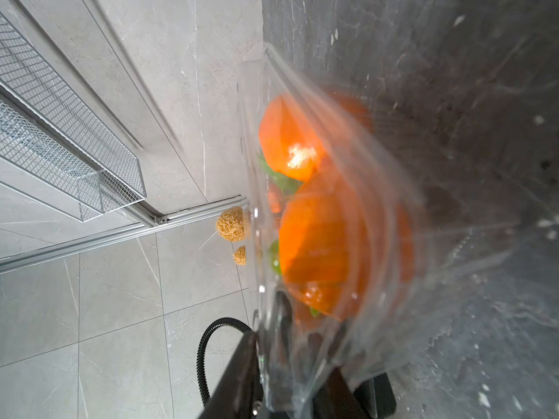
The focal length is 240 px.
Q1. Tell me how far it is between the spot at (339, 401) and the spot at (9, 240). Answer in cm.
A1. 101.1

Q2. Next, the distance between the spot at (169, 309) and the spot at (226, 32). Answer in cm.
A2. 72.6

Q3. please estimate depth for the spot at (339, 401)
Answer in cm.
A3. 6.2

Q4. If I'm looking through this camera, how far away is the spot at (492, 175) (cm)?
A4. 8.1

